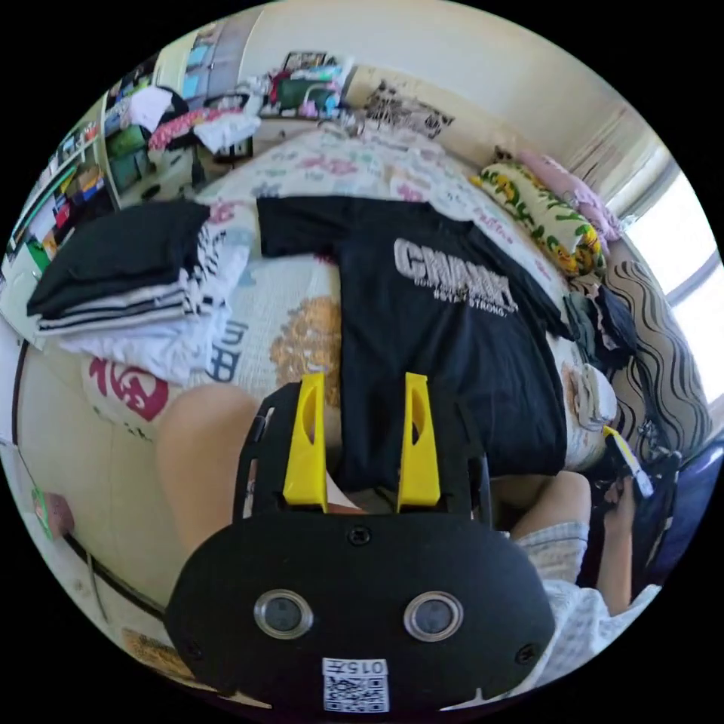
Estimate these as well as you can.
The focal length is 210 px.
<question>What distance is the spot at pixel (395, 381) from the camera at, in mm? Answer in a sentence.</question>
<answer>Measured from the camera, the spot at pixel (395, 381) is 316 millimetres away.</answer>
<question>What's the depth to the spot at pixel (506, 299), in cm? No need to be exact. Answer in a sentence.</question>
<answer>From the lens, the spot at pixel (506, 299) is about 48 centimetres away.</answer>
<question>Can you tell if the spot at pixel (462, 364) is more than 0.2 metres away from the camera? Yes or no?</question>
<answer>yes</answer>
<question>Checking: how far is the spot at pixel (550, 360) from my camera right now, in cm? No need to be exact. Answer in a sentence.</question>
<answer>The spot at pixel (550, 360) has a depth from the camera of 45 centimetres.</answer>
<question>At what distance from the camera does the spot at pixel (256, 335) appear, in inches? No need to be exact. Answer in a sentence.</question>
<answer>Seen from the camera, the spot at pixel (256, 335) lies at a depth of 11 inches.</answer>
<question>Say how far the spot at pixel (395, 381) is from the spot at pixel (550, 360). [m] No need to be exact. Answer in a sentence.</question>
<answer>The distance of the spot at pixel (395, 381) from the spot at pixel (550, 360) is about 0.49 metres.</answer>
